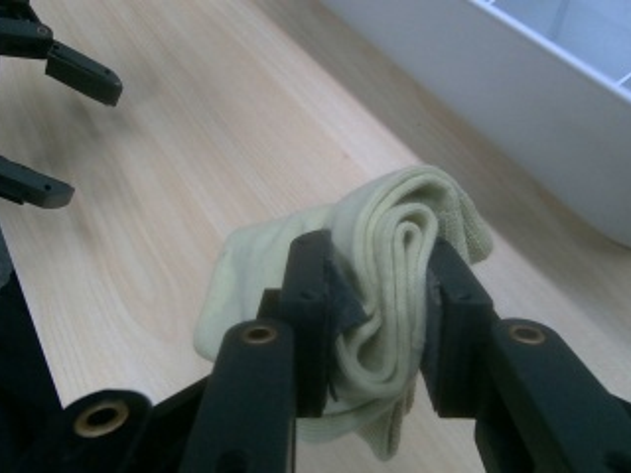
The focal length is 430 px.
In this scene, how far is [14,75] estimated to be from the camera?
331 mm

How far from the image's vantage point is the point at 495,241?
19.4 cm

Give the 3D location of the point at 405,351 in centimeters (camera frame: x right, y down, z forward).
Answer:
(1.7, 2.2, 8.2)

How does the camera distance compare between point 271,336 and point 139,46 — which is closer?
point 271,336

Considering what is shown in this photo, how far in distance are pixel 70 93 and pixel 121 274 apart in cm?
15.7

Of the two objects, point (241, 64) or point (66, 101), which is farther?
point (66, 101)

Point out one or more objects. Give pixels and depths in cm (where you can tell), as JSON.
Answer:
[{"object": "white tray", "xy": [590, 168], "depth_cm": 14.9}, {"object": "rolled pale yellow sock", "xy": [393, 267]}]

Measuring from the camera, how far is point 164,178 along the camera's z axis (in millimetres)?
257

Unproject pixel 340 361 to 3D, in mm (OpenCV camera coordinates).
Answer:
(5, 24, 81)

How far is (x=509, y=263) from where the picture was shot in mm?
189

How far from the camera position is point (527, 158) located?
0.184m

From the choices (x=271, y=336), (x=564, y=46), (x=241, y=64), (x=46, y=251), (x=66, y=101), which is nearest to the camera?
(x=271, y=336)

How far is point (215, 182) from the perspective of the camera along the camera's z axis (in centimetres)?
24.7

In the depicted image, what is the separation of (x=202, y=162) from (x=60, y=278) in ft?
0.342

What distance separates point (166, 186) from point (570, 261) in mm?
215

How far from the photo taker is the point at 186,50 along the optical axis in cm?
29.7

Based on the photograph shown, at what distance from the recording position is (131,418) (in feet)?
0.184

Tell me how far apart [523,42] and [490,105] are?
0.046 metres
